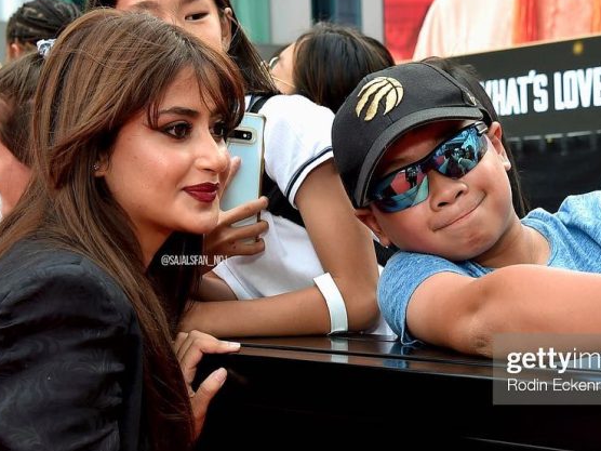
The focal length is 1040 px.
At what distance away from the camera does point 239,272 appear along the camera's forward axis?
96.1 inches

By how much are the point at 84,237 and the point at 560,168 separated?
547 centimetres

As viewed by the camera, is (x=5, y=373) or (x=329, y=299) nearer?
(x=5, y=373)

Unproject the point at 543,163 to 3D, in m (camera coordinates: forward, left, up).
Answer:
(6.82, -1.61, 0.41)

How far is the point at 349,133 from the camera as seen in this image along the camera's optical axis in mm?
1839

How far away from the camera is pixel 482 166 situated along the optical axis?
183 centimetres

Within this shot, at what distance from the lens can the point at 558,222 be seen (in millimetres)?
2041

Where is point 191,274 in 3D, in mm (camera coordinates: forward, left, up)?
(2098, 215, -97)

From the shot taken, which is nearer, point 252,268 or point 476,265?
point 476,265

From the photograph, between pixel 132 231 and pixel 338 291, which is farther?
pixel 338 291

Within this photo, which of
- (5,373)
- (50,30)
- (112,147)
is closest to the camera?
(5,373)

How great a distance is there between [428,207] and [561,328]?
0.39 metres

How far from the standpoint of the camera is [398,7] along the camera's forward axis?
9.13m

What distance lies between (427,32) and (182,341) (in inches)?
286

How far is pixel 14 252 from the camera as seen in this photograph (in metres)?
1.64

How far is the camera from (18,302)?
58.6 inches

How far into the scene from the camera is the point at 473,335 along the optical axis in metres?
1.60

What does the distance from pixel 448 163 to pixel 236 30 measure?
104 cm

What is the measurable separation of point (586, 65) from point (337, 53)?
3.76 metres

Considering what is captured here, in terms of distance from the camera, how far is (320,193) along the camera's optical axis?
225 centimetres

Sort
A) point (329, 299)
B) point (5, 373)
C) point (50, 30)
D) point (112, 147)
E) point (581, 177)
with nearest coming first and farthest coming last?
point (5, 373) < point (112, 147) < point (329, 299) < point (50, 30) < point (581, 177)

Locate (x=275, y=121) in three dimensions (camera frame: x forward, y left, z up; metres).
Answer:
(2.33, 0.06, 0.23)

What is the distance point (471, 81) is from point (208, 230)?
3.33ft
